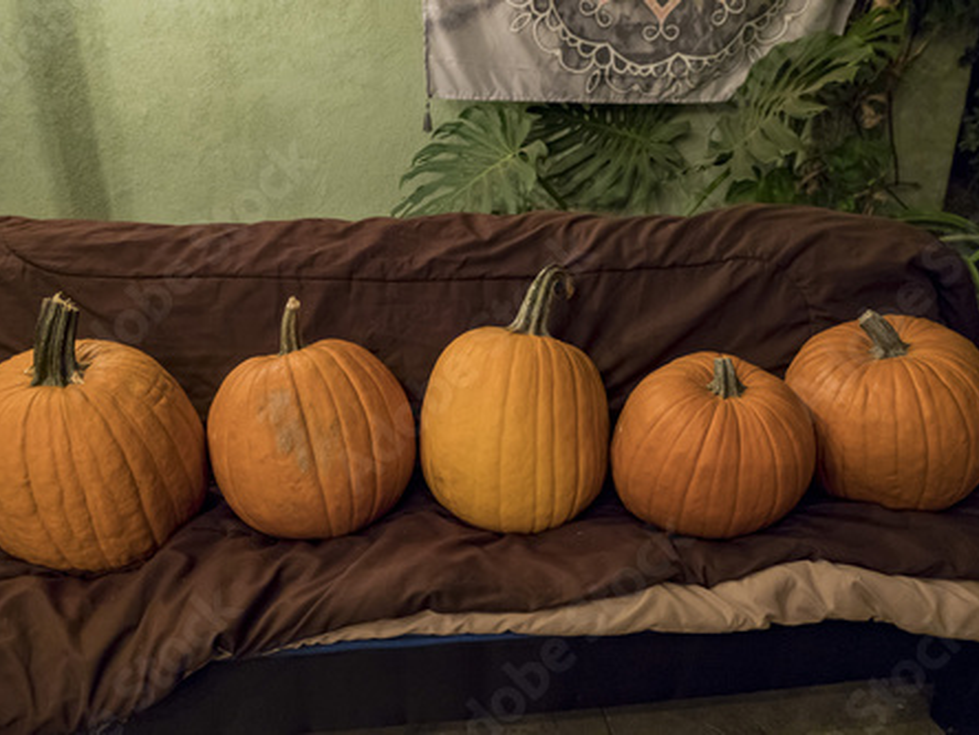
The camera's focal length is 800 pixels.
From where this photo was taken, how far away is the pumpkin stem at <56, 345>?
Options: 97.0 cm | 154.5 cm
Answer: 97.0 cm
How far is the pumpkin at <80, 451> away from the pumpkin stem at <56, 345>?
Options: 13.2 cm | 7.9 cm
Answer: 13.2 cm
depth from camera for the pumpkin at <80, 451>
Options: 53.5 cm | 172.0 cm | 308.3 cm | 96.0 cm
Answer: 96.0 cm
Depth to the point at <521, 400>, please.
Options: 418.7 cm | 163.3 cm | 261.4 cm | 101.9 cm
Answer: 101.9 cm
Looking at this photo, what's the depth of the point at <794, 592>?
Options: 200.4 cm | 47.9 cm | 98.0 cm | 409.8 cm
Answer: 98.0 cm
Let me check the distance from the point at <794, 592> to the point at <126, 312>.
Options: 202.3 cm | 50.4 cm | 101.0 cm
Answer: 101.0 cm
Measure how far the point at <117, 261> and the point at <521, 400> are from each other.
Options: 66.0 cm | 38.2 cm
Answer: 66.0 cm
